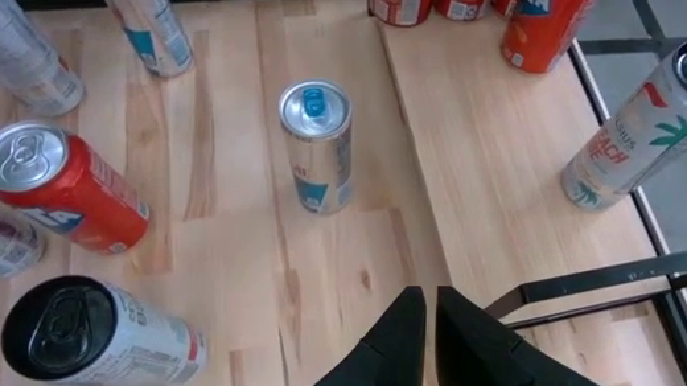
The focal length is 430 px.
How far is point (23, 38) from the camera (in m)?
0.356
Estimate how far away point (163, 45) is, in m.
0.420
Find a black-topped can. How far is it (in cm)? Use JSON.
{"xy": [87, 337], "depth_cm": 21.9}
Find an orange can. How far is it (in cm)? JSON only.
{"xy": [546, 20], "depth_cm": 38.5}
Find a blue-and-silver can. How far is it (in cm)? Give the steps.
Pixel: (313, 99)
Edge pixels: (289, 147), (351, 146)
Apparent size = √((351 - 289)² + (147 - 146)²) = 62 px
Real size ≈ 4.6 cm
Depth = focal length × real size / apparent size = 430 × 4.6 / 62 = 31.9 cm
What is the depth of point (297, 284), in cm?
39.4
